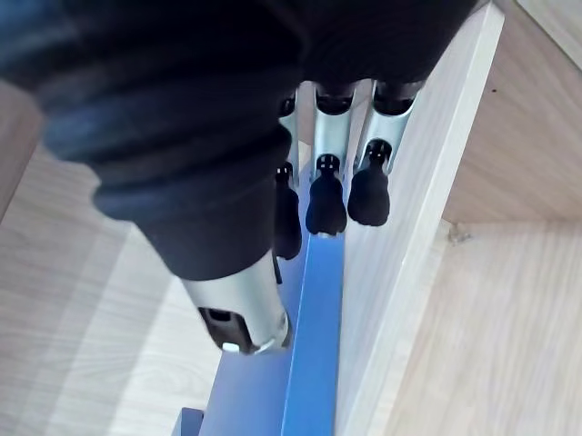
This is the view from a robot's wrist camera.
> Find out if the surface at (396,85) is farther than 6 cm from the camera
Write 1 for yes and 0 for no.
1
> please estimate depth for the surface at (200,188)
The camera sees the surface at (200,188) at a depth of 5.4 cm.
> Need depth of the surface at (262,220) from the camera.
The estimated depth of the surface at (262,220) from the camera is 6.9 cm.
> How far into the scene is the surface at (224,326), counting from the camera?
The surface at (224,326) lies at roughly 8.2 cm from the camera.
